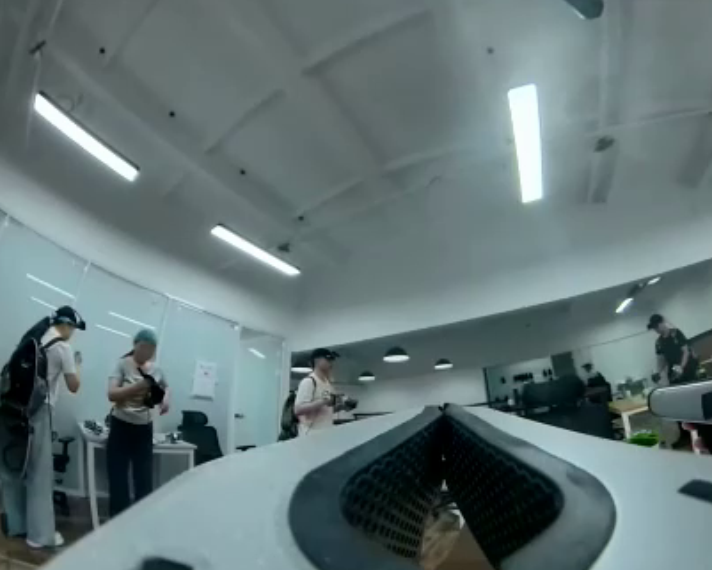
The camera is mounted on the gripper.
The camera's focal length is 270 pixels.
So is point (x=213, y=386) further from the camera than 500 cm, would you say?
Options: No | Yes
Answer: No
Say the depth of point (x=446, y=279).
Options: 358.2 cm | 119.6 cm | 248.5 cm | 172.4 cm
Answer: 358.2 cm
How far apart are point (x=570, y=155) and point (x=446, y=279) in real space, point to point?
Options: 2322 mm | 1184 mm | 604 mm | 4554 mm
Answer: 2322 mm
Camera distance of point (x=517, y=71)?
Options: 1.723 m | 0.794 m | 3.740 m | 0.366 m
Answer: 1.723 m
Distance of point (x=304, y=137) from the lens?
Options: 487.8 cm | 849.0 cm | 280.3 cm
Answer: 280.3 cm
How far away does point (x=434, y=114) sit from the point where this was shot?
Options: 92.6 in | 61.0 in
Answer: 92.6 in
